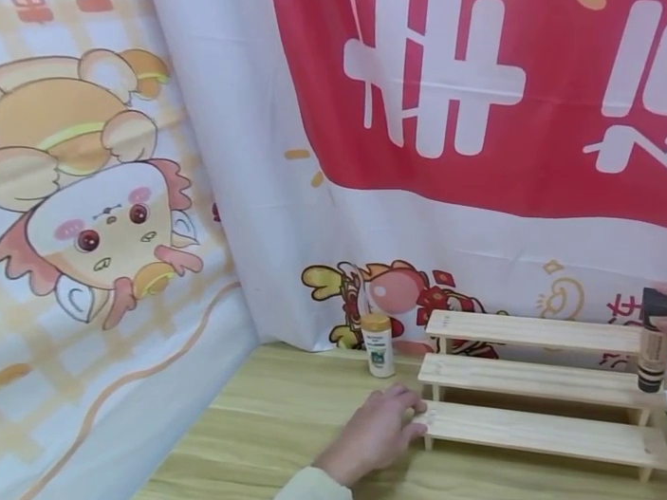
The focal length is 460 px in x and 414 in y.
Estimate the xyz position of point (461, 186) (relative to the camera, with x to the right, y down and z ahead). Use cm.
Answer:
(15.6, -8.8, 54.8)

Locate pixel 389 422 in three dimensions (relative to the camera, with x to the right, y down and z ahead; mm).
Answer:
(59, 207, 485)

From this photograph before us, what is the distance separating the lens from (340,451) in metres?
0.46

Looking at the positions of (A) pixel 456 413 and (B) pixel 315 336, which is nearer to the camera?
(A) pixel 456 413

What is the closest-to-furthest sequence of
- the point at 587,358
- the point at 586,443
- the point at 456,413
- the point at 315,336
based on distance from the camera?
the point at 586,443 < the point at 456,413 < the point at 587,358 < the point at 315,336

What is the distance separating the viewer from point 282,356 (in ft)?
2.59

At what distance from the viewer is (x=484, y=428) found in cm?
52.0

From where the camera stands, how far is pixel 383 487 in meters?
0.52

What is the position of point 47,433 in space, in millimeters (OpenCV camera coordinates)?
(-279, 206, 531)

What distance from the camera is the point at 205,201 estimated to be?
27.03 inches

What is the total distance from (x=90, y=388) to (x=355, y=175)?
0.40 m

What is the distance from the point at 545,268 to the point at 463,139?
0.22 metres

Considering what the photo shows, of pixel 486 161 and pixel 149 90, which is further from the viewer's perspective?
pixel 149 90

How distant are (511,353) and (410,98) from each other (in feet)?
1.40

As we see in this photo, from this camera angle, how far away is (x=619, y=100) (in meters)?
0.43

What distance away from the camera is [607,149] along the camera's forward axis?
0.46m

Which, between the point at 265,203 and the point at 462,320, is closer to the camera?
the point at 462,320

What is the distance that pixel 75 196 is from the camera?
1.740 ft

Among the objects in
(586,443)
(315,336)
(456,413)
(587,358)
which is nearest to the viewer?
(586,443)

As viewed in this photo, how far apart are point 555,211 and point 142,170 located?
493mm

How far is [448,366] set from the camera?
586mm

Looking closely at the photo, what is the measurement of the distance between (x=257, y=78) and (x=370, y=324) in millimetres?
373

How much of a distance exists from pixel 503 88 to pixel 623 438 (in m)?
0.46
